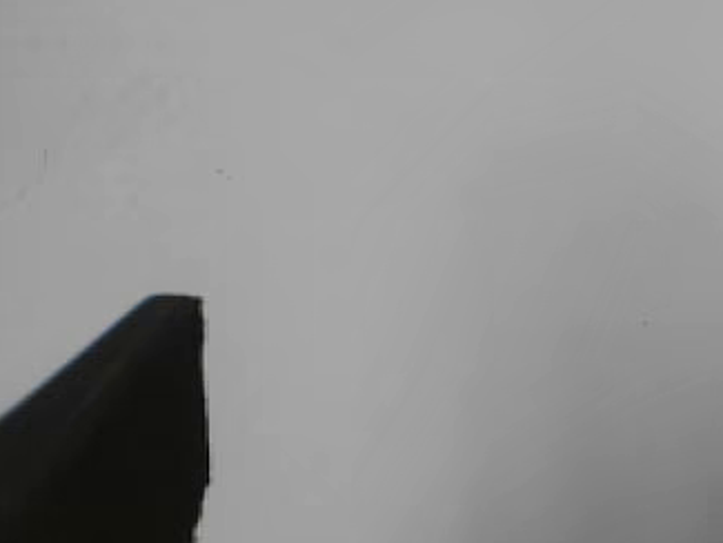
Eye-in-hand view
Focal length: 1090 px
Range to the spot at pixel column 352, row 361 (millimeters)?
Approx. 368 mm

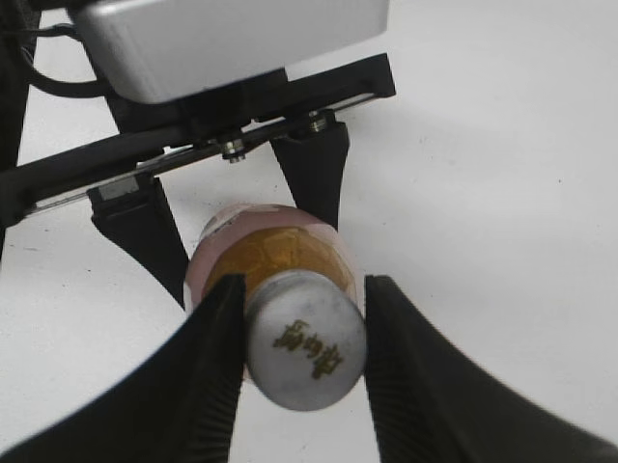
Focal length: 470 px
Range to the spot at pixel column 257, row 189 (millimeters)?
Approx. 333 mm

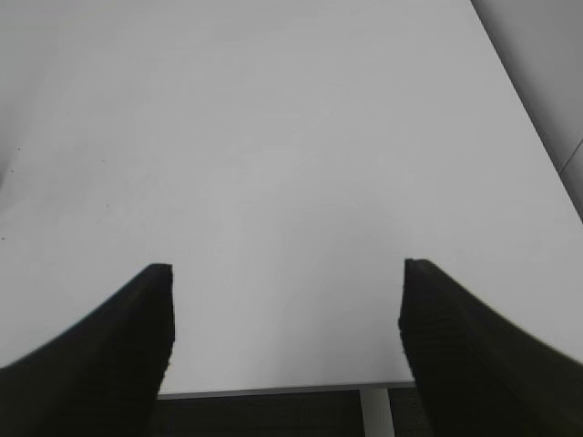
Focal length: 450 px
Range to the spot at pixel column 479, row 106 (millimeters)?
Approx. 467 mm

